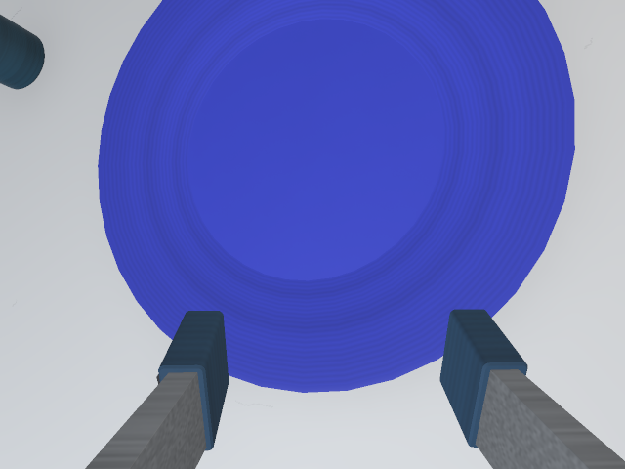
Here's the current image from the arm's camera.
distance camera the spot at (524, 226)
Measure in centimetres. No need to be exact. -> 19
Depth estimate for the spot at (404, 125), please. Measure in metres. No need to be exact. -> 0.22
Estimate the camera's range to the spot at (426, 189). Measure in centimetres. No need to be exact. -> 21
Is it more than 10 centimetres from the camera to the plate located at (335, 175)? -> Yes.
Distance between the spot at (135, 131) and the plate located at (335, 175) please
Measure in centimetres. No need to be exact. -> 13
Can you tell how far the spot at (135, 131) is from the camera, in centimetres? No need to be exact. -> 26
